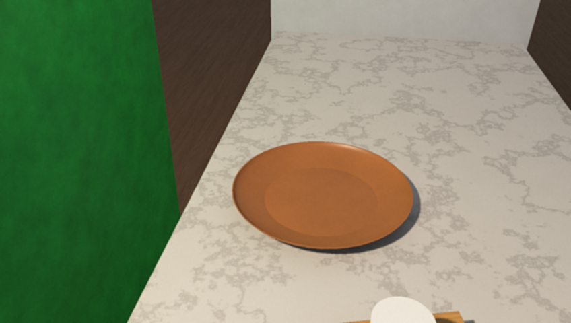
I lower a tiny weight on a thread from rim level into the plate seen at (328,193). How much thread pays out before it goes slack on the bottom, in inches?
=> 0.7 in
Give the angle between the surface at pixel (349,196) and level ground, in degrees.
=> 0 deg
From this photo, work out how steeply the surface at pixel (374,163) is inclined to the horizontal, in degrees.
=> 27 deg
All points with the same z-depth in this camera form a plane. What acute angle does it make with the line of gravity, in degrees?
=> 33 deg
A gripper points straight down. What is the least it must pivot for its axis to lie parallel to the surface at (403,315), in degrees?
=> 90 deg
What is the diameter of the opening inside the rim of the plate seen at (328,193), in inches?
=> 8.0 in
